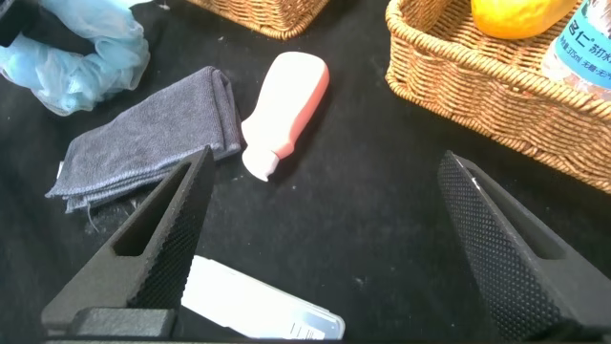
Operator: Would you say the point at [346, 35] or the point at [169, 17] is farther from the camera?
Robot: Of the point at [346, 35] and the point at [169, 17], the one farther from the camera is the point at [169, 17].
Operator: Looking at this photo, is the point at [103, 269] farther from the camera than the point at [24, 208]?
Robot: No
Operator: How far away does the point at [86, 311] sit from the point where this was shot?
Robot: The scene depth at the point at [86, 311] is 6.4 cm.
